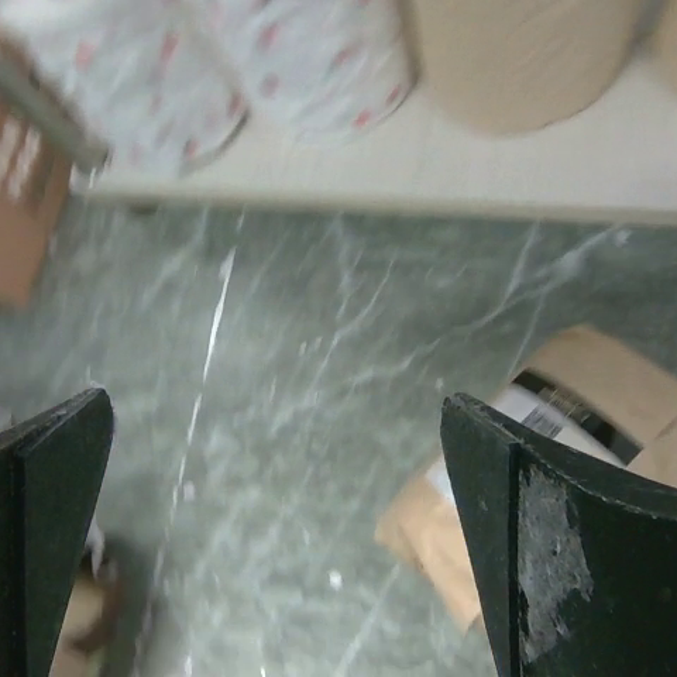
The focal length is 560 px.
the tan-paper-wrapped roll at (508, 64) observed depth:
11in
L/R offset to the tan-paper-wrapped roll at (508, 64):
right: 4in
